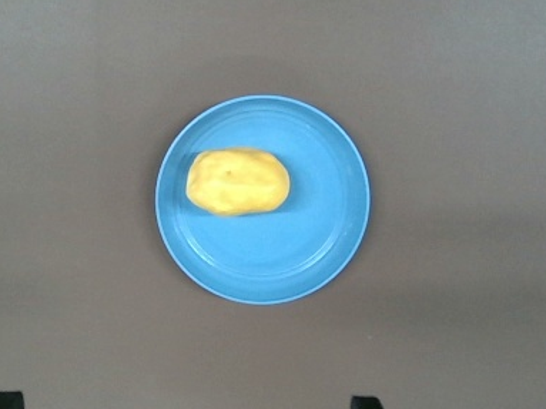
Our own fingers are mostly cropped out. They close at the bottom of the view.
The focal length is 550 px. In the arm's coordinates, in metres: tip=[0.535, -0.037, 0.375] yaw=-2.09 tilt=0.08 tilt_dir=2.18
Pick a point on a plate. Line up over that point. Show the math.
Plate: pixel (274, 257)
Spot straight below the gripper: (225, 203)
Offset right in the image ≈ 0.045 m
Offset up in the image ≈ -0.065 m
Image right, in the arm's axes = (cos(yaw), sin(yaw)) = (cos(-2.09), sin(-2.09)) = (-0.496, -0.868)
Image up, in the arm's axes = (-sin(yaw), cos(yaw)) = (0.868, -0.496)
Move = offset right × image right + offset up × image up = 0.045 × (-0.496, -0.868) + (-0.065) × (0.868, -0.496) = (-0.079, -0.007) m
Target = tip + move = (0.535, -0.037) + (-0.079, -0.007) = (0.456, -0.044) m
Distance to move = √((-0.079)² + (-0.007)²) = 0.079 m
Lined up already (within 0.02 m)? 0.079 ≥ 0.02, so no
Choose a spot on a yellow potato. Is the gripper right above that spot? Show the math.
Yellow potato: pixel (235, 181)
Spot straight below the gripper: (225, 203)
Offset right in the image ≈ 0.009 m
Offset up in the image ≈ 0.019 m
Image right, in the arm's axes = (cos(yaw), sin(yaw)) = (cos(-2.09), sin(-2.09)) = (-0.496, -0.868)
Image up, in the arm's axes = (-sin(yaw), cos(yaw)) = (0.868, -0.496)
Move = offset right × image right + offset up × image up = 0.009 × (-0.496, -0.868) + 0.019 × (0.868, -0.496) = (0.012, -0.017) m
Target = tip + move = (0.535, -0.037) + (0.012, -0.017) = (0.547, -0.054) m
Distance to move = √(0.012² + (-0.017)²) = 0.021 m
Lined up (within 0.02 m)? 0.021 ≥ 0.02, so no
